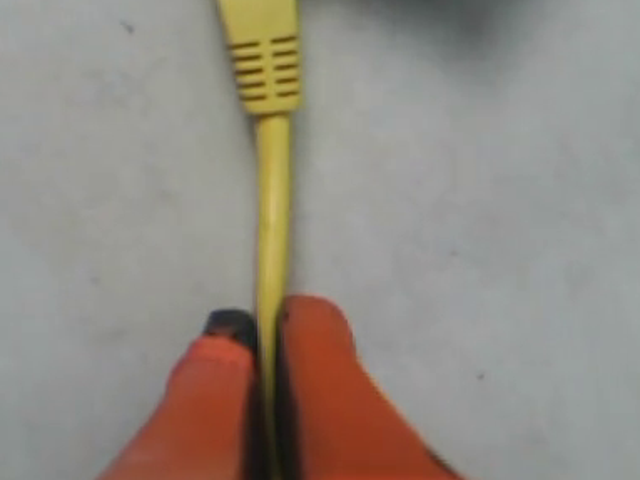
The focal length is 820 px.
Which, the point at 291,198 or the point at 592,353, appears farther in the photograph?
the point at 592,353

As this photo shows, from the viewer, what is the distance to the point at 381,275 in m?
0.144

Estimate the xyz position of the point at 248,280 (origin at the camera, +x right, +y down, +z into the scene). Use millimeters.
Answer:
(-12, 7, 138)

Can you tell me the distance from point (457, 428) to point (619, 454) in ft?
0.110

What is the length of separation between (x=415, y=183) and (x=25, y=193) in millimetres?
64

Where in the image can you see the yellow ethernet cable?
(266, 61)

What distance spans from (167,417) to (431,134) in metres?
0.072

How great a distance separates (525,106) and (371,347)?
0.049 meters

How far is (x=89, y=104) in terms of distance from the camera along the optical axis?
0.408 ft

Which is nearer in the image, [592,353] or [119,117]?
[119,117]

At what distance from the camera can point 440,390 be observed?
153 millimetres

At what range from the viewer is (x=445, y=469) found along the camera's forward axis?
8.0 centimetres

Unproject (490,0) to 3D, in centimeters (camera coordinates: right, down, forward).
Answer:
(2.8, -4.0, 13.6)

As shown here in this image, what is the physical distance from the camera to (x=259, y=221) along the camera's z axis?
124 mm

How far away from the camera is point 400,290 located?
146mm

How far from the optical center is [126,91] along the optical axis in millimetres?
125

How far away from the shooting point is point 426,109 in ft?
0.454

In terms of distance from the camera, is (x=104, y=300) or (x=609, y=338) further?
(x=609, y=338)
